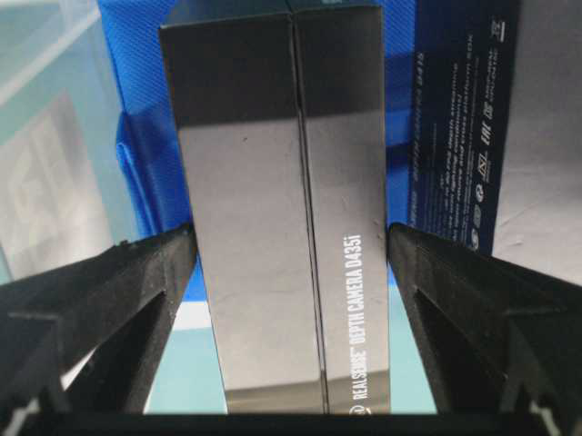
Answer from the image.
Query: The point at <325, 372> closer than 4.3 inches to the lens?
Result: no
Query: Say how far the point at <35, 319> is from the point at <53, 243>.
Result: 2.4 inches
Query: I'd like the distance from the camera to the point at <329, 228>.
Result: 6.1 inches
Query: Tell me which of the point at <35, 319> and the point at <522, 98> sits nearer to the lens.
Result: the point at <35, 319>
